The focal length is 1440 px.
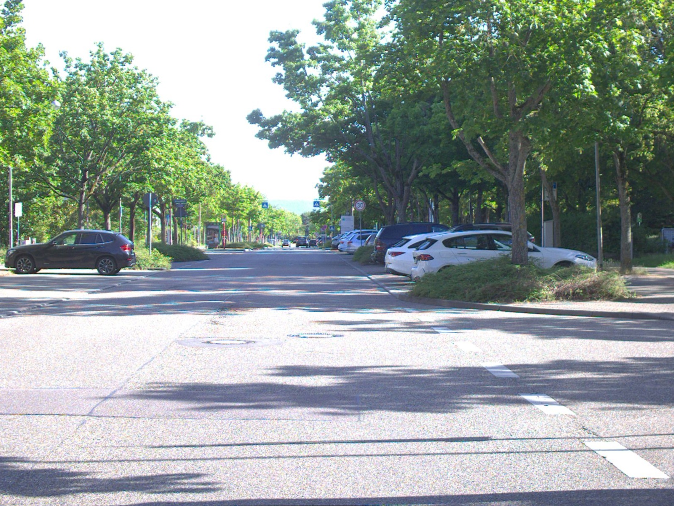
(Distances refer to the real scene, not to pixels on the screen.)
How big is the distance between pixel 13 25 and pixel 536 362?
34.0 m

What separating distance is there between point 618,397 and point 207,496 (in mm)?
5892

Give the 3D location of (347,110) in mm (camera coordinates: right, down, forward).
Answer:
(463, -6376, 64905)

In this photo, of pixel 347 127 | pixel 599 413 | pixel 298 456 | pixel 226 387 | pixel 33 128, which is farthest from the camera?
pixel 347 127

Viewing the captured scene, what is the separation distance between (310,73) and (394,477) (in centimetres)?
5899

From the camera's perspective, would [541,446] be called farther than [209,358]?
No

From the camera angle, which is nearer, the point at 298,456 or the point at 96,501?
the point at 96,501

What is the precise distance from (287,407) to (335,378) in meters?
2.40

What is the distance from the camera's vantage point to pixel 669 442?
34.2ft

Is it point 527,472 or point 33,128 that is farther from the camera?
point 33,128

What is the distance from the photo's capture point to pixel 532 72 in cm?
2800

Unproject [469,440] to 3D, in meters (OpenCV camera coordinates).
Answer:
(0.96, 1.36, 10.53)

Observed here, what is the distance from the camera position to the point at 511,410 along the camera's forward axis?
39.8 feet

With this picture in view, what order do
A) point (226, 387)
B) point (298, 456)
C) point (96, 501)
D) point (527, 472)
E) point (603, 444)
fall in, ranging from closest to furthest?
point (96, 501)
point (527, 472)
point (298, 456)
point (603, 444)
point (226, 387)

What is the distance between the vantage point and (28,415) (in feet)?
38.5

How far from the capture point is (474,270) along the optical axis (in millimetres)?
30859

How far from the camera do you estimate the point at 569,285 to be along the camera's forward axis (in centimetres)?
2898

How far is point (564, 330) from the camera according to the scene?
22184mm

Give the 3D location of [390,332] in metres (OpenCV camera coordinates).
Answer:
(0.78, 1.15, 21.02)

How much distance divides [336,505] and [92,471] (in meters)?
1.86

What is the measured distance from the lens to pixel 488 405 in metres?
12.5

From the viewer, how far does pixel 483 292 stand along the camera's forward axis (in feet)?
96.2

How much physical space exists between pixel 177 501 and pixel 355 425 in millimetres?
3292
